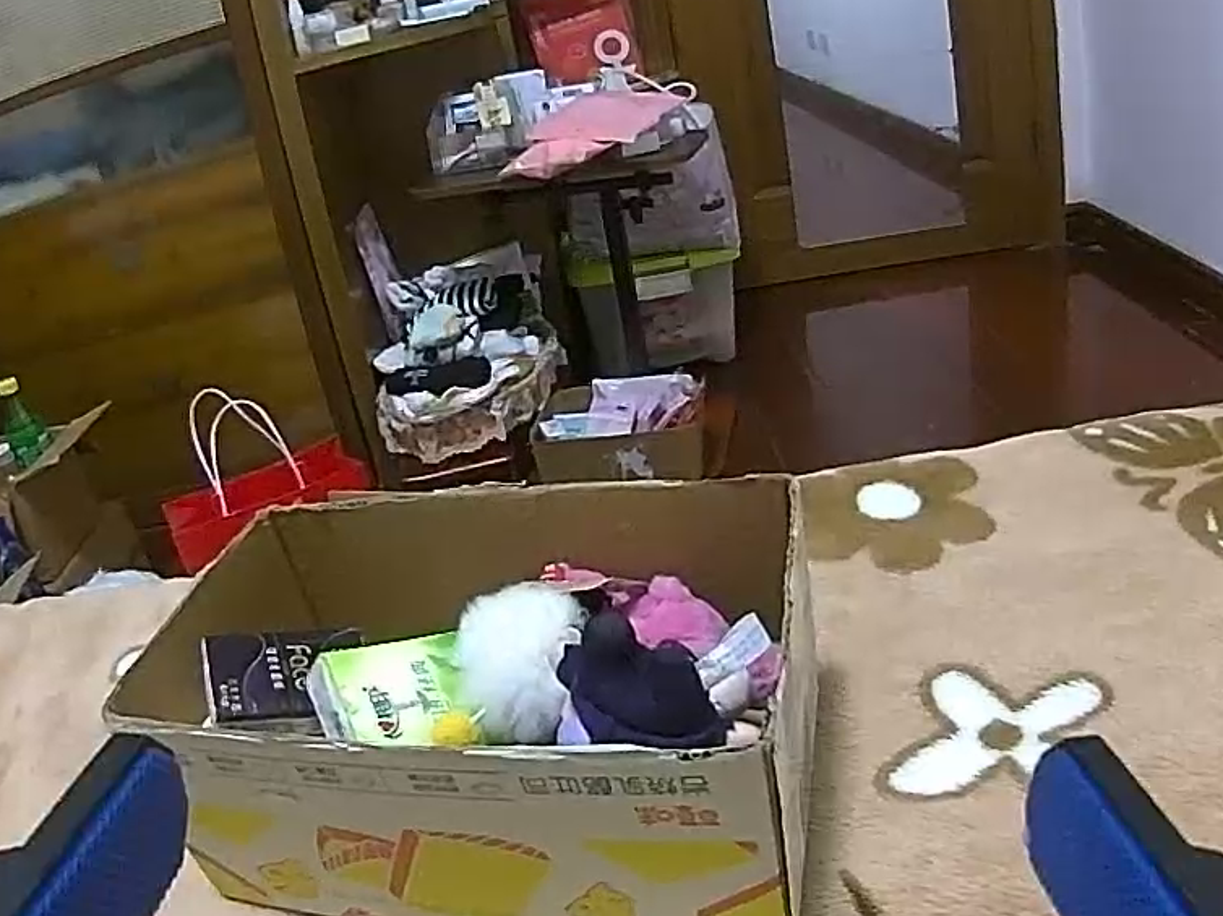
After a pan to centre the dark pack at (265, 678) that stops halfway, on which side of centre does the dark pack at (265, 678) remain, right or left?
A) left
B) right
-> A) left
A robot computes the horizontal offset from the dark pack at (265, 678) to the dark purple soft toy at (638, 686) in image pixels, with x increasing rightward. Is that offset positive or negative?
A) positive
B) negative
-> A) positive
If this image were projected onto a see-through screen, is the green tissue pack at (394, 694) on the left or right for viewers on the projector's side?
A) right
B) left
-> B) left
